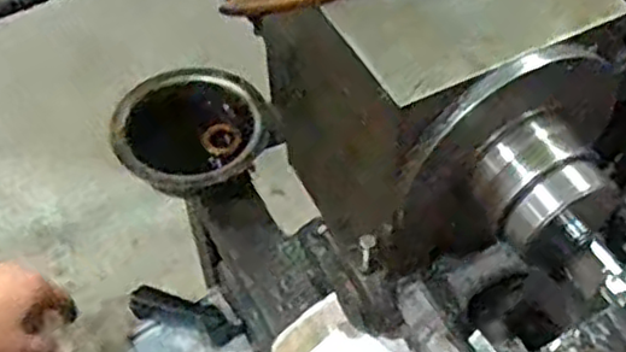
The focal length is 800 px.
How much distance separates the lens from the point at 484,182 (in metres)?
0.43

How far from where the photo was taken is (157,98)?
2.426 feet

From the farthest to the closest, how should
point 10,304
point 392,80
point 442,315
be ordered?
1. point 10,304
2. point 442,315
3. point 392,80

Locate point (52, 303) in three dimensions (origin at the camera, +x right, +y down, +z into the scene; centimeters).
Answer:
(-19.5, 9.5, 62.6)

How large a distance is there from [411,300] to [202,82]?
32.6cm

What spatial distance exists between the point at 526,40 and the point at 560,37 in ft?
0.06

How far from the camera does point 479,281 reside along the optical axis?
559 millimetres

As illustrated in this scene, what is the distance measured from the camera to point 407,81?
0.40 meters

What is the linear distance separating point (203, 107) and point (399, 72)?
0.38m

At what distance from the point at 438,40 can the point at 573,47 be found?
0.07m

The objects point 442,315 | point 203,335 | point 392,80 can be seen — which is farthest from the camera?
point 203,335

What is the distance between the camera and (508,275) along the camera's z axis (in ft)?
1.86

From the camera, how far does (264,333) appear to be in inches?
26.84

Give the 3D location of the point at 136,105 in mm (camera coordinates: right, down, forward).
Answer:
(-157, -64, 734)

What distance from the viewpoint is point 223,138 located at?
2.372 ft

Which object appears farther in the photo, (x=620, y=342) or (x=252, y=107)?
(x=252, y=107)

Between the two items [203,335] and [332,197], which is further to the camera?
[203,335]

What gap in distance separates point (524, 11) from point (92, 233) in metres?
1.37

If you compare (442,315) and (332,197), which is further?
(332,197)

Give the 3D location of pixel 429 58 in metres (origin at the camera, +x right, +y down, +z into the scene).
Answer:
(0.061, -0.061, 0.411)

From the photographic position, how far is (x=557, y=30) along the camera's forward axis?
1.393ft

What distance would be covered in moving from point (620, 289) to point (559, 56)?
127 millimetres

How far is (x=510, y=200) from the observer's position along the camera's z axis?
0.42 meters
